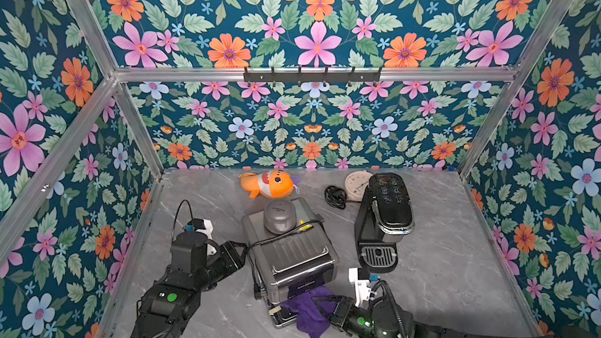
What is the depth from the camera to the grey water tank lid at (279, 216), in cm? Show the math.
Real span ≈ 8.3 cm
Edge pixels: (279, 198), (279, 235)
Apparent span = 235 − 198 = 37 px
Focal length ≈ 320 px
Distance from the camera = focal length × real span ÷ apparent span = 320 × 8.3 ÷ 37 = 71.8 cm
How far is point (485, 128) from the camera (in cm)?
109.3
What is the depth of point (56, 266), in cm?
76.2
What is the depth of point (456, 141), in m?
1.168
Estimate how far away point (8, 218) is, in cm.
60.7
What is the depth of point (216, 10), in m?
0.825
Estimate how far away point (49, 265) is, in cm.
74.5
